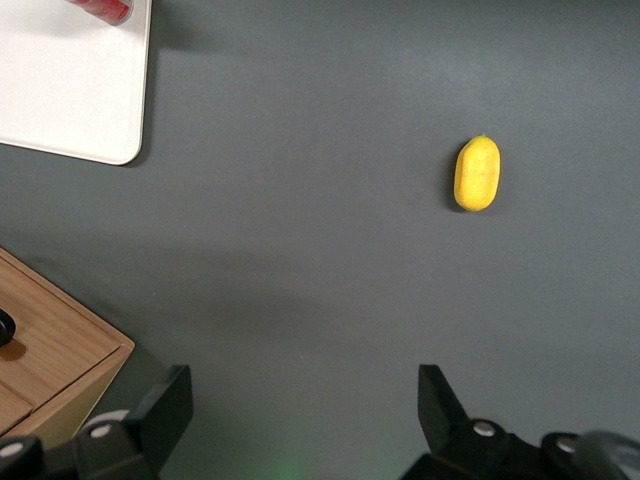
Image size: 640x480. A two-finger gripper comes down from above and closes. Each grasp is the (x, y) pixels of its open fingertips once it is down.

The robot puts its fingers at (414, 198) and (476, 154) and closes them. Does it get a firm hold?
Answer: No

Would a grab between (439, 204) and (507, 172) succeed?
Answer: Yes

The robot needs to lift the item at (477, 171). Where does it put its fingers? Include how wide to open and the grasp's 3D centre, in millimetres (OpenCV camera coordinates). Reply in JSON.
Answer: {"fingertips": [[441, 197], [501, 146]], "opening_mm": 90, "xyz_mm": [176, -82, 463]}

